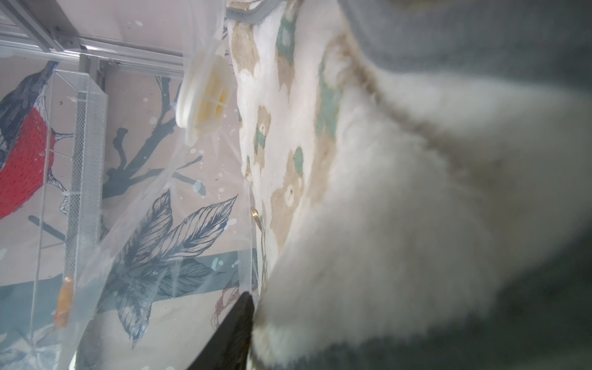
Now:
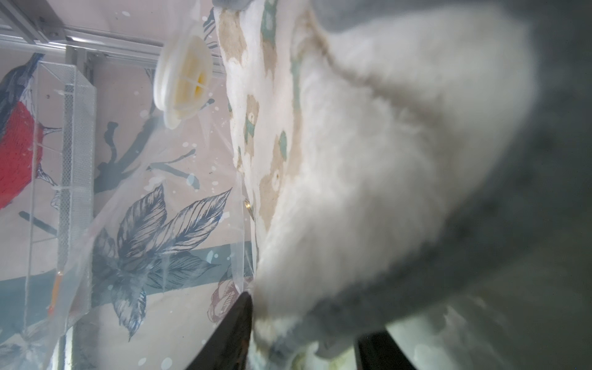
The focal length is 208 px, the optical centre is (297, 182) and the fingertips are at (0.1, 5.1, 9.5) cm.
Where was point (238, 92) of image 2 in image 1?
[248, 103]
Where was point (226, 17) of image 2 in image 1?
[239, 29]
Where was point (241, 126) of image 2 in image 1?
[251, 136]
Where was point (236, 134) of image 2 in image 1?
[246, 144]
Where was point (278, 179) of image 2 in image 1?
[293, 195]
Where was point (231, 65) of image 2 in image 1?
[242, 76]
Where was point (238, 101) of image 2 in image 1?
[248, 111]
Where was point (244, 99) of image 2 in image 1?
[255, 110]
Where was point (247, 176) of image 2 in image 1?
[256, 186]
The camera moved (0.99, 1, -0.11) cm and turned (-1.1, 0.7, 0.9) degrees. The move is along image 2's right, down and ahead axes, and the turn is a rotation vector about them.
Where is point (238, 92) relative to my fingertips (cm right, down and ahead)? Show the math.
In image 1: (248, 103)
Lens distortion: small
With the camera's turn undone = (248, 103) rotated by (1.1, -0.7, -0.9) degrees = (244, 99)
Shift in y = 99 - 92 = 7 px, too small to triangulate
Estimated depth ≈ 26.5 cm
Right of the camera ≈ -7.5 cm
Down from the camera ≈ -10.7 cm
From the fingertips = (right, down, depth) - fingertips = (-7.5, -10.7, 26.5) - (0.1, 5.1, 9.5) = (-7.6, -15.8, 17.0) cm
Is that point where the fingertips would close? no
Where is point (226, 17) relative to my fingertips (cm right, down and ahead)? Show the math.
In image 1: (239, 29)
Lens distortion: small
With the camera's turn undone = (239, 29) rotated by (1.1, -0.7, -0.9) degrees = (233, 23)
Shift in x = 233 - 226 = 7 px, too small to triangulate
Estimated depth ≈ 22.8 cm
Right of the camera ≈ -7.8 cm
Down from the camera ≈ -17.0 cm
From the fingertips = (right, down, depth) - fingertips = (-7.8, -17.0, 22.8) - (0.1, 5.1, 9.5) = (-7.9, -22.1, 13.3) cm
Is that point where the fingertips would close? no
